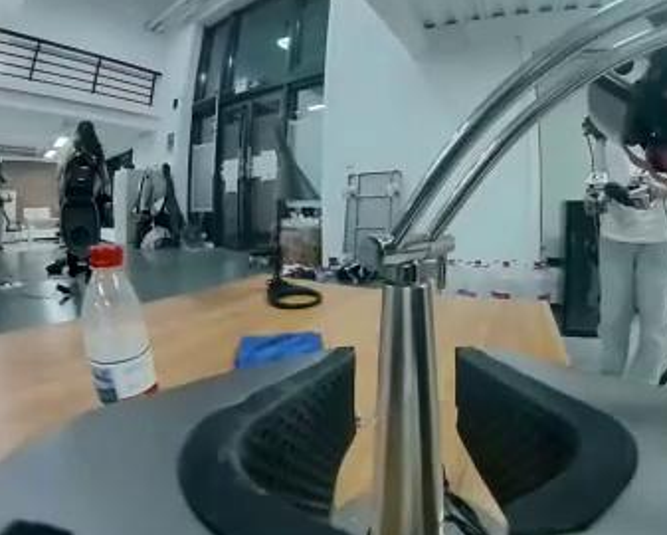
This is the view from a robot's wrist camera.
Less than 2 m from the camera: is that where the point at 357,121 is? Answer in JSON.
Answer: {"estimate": false}
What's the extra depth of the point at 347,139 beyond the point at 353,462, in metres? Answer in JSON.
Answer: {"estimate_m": 2.82}
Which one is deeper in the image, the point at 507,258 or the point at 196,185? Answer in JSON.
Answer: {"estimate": "point at 196,185"}
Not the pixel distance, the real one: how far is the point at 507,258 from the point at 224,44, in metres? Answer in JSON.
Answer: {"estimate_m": 5.49}
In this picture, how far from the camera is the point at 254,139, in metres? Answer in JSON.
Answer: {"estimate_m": 4.30}
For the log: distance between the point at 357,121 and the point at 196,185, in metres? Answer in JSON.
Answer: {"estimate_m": 3.35}
